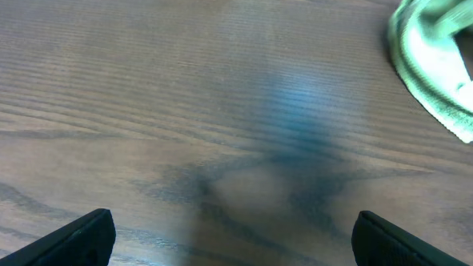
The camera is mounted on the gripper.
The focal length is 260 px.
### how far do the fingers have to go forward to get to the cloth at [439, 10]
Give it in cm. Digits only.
20.5

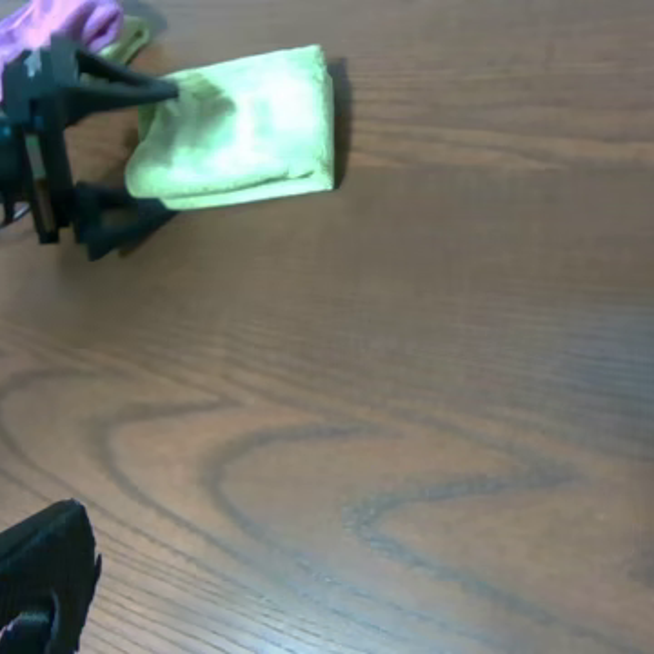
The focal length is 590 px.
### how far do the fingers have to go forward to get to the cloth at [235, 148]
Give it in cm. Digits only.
34.6

